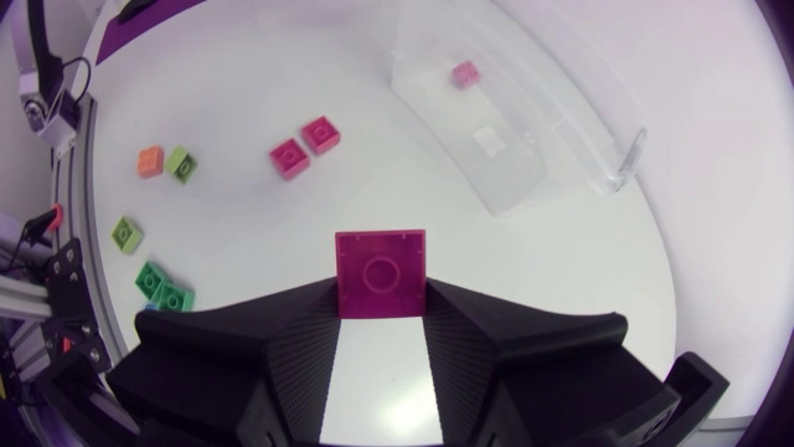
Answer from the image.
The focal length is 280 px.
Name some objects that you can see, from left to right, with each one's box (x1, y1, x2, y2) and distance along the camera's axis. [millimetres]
green toy brick: [135, 262, 170, 300]; 212 mm
pink toy brick: [138, 145, 164, 179]; 246 mm
green toy brick: [153, 282, 194, 312]; 212 mm
lime green toy brick: [165, 145, 197, 184]; 242 mm
clear plastic container: [392, 0, 645, 215]; 182 mm

